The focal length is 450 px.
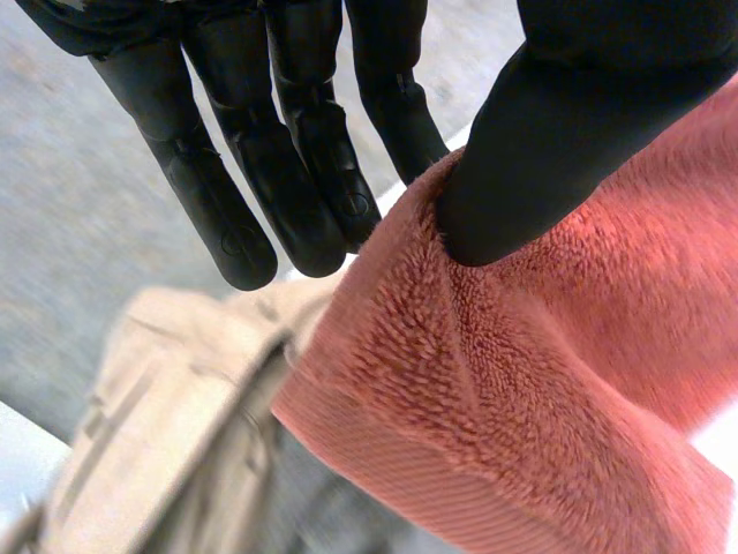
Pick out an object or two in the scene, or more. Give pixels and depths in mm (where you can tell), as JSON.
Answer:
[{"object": "towel", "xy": [518, 381]}, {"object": "beige garment", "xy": [174, 405], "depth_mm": 249}]

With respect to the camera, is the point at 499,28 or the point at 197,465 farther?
the point at 499,28

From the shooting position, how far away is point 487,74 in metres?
0.76

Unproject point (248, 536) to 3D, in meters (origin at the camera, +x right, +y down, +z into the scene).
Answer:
(-0.064, 0.134, 0.236)

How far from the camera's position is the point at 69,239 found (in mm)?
584

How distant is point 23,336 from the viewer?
0.59 metres

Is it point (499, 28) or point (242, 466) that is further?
point (499, 28)

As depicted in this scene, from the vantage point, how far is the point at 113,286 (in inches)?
24.42

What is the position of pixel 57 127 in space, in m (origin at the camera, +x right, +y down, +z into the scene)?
(-0.382, -0.187, 0.547)

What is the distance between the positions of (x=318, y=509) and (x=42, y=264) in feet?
1.75

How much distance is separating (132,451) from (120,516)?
0.04 metres

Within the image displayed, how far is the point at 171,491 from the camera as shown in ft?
0.69

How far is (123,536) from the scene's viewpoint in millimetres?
202

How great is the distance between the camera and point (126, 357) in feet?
1.04

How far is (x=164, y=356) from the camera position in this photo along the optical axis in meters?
0.29

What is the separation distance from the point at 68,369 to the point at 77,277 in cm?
13.5

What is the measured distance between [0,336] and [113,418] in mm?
438

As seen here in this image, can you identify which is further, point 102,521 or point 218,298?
point 218,298
